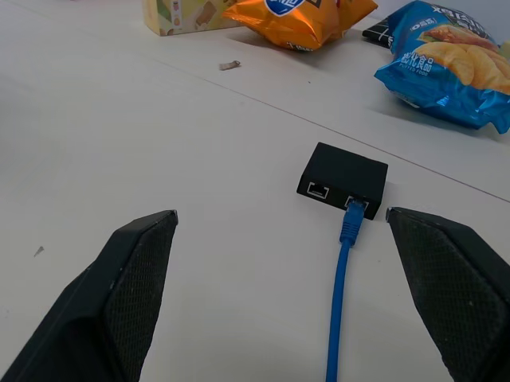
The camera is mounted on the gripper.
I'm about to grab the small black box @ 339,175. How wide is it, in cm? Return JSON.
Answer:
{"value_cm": 5.4}
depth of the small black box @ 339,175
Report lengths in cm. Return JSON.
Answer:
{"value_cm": 22.2}
